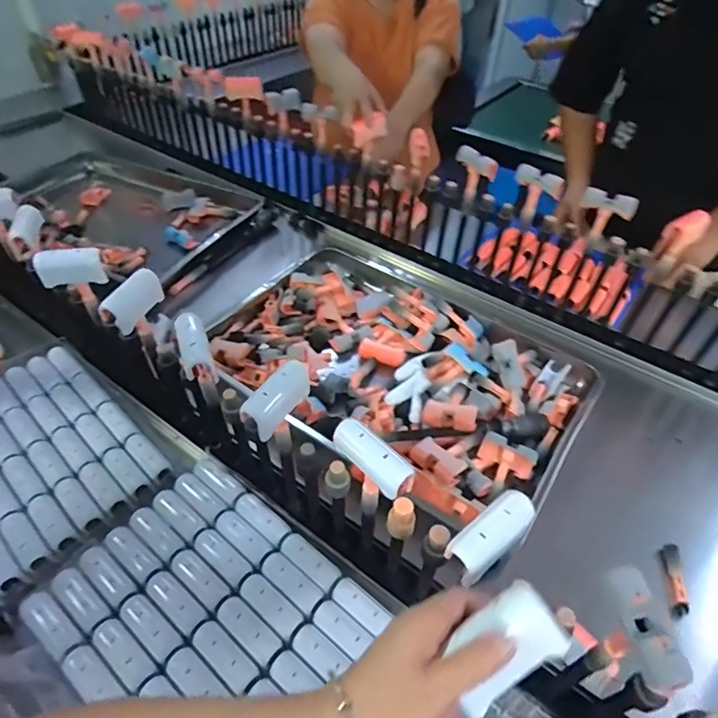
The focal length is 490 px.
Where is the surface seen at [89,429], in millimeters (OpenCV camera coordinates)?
(-373, 97, 681)

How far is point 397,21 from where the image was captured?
1205mm

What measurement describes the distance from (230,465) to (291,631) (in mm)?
235

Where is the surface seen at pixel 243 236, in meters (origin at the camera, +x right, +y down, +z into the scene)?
(-0.251, -0.267, 1.074)

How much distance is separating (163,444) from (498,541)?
0.479m

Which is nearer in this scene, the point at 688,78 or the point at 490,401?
the point at 490,401

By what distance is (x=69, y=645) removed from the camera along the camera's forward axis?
49.9 cm

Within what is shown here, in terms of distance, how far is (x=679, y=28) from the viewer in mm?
905

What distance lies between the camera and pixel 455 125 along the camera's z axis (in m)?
1.451

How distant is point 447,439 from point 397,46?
1.019 meters

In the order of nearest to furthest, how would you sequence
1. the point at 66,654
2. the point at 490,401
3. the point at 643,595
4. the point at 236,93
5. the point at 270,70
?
1. the point at 643,595
2. the point at 66,654
3. the point at 490,401
4. the point at 236,93
5. the point at 270,70

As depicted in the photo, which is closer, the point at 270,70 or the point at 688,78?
the point at 688,78

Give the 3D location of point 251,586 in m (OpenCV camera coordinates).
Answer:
(-0.119, 0.251, 0.544)

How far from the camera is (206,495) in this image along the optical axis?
2.035 feet

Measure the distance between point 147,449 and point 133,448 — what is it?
0.071 ft

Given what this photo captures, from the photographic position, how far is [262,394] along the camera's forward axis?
1.476 feet

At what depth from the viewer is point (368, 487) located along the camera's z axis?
46.5 centimetres

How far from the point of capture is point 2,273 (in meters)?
0.735

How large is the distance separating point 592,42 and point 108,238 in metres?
1.229

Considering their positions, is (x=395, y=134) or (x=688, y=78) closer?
(x=688, y=78)

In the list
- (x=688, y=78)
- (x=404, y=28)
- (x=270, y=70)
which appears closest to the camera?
(x=688, y=78)

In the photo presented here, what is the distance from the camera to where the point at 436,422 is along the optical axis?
2.340 ft

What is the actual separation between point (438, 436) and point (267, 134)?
0.791 m
